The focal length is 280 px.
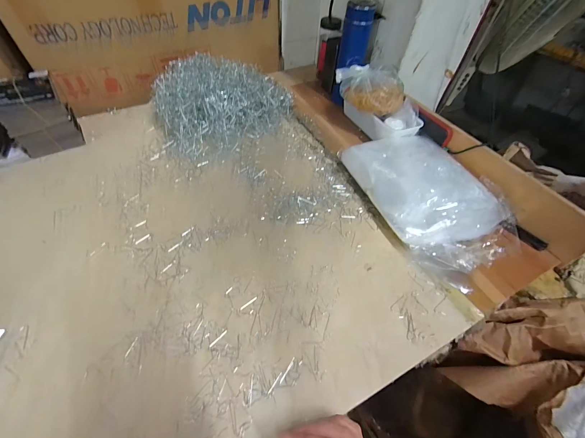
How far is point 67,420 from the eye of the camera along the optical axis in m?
0.315

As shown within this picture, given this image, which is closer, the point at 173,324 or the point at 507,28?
the point at 173,324

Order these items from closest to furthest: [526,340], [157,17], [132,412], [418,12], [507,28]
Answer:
[132,412] → [526,340] → [418,12] → [157,17] → [507,28]

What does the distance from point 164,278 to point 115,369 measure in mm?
126

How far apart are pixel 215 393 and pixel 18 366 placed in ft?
0.802

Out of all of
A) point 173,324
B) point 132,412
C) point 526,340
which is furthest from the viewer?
point 526,340

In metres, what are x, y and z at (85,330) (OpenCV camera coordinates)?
(-0.274, 0.147, 0.376)

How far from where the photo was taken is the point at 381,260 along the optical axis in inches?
18.17

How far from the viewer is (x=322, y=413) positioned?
32.8 centimetres

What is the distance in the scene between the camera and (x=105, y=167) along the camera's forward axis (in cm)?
57.2

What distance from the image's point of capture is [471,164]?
0.566 meters

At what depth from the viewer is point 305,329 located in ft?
1.277

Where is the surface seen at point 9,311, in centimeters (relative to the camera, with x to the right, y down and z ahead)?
(-38.9, 12.6, 38.9)

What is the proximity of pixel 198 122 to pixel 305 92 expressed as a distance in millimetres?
333

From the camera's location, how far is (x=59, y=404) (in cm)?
32.5

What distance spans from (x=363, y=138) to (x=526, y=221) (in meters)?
0.356

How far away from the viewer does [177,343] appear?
0.369 meters

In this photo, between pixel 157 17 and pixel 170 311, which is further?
pixel 157 17

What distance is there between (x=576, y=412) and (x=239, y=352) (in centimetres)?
57.1

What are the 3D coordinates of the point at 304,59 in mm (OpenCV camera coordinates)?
(35, -483, 856)

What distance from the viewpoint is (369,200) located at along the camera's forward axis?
541 mm

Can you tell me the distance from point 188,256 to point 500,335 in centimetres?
51.3
